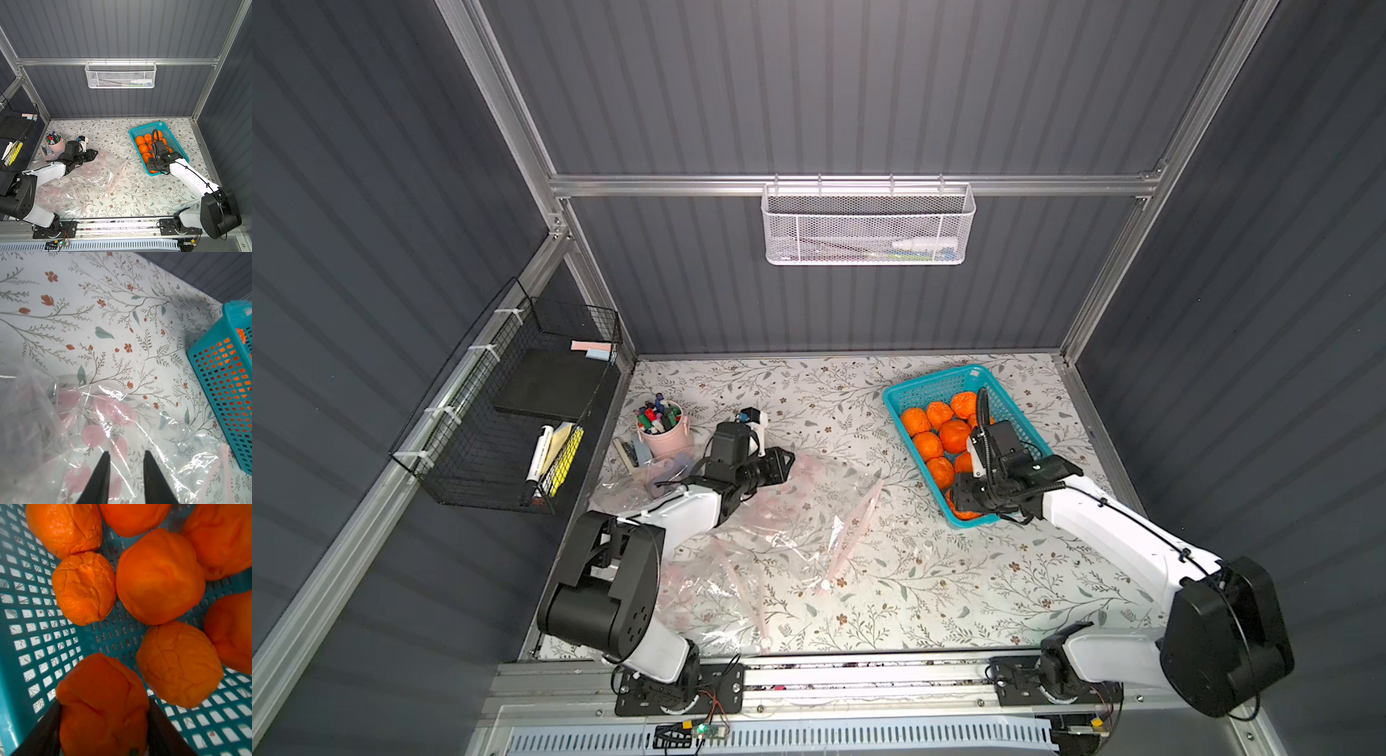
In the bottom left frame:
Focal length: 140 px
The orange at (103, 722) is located 2.7 cm from the end effector's fingertips.
